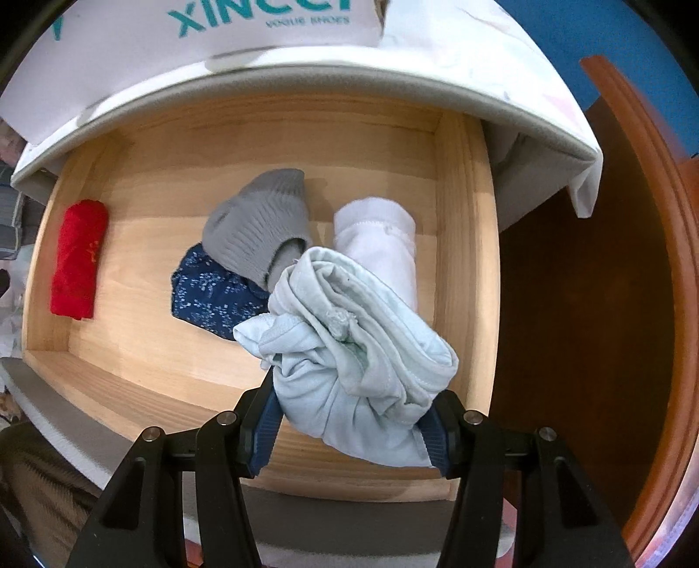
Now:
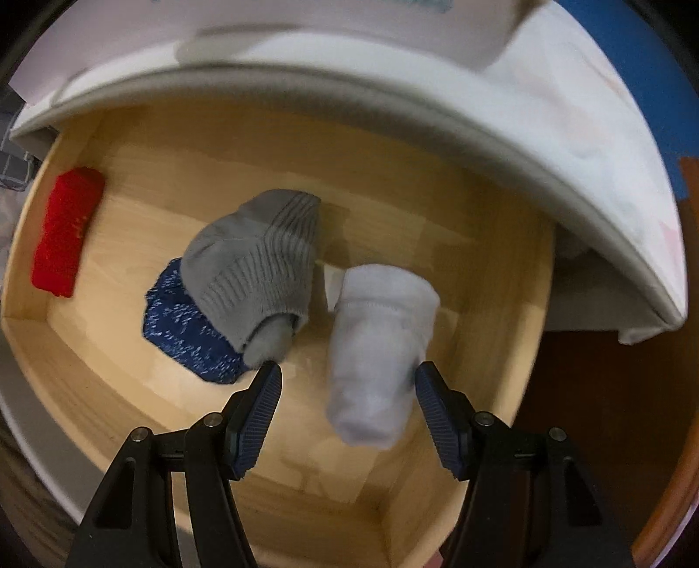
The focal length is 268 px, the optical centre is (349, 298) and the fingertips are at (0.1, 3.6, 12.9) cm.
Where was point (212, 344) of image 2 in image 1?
[236, 298]
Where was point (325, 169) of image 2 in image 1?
[302, 153]
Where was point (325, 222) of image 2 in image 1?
[310, 191]
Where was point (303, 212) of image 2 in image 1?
[293, 180]
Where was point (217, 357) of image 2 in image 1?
[242, 308]
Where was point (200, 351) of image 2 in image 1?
[227, 309]
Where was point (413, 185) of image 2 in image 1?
[371, 149]
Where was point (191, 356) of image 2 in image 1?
[219, 316]
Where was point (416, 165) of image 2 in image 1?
[370, 134]
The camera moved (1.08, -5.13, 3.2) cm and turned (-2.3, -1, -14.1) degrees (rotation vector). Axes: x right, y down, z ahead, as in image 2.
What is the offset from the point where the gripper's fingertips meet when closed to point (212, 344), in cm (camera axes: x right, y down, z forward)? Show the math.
In image 1: (236, 298)
Lens distortion: too large to triangulate
Depth ≈ 13.5 cm
Right of the camera ≈ -7.7 cm
Down from the camera ≈ 2.5 cm
Offset = (right, down, depth) − fingertips = (-7.7, 2.5, 13.5) − (0.1, 3.6, 12.9) = (-7.8, -1.1, 0.6) cm
Would closing now pinch that exact spot? no
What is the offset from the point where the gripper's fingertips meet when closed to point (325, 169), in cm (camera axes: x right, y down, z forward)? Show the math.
In image 1: (302, 153)
Lens distortion: too large to triangulate
Depth ≈ 17.5 cm
Right of the camera ≈ -1.7 cm
Down from the camera ≈ -9.2 cm
Offset = (right, down, depth) − fingertips = (-1.7, -9.2, 17.5) − (0.1, 3.6, 12.9) = (-1.8, -12.8, 4.6) cm
Would closing now pinch that exact spot? no
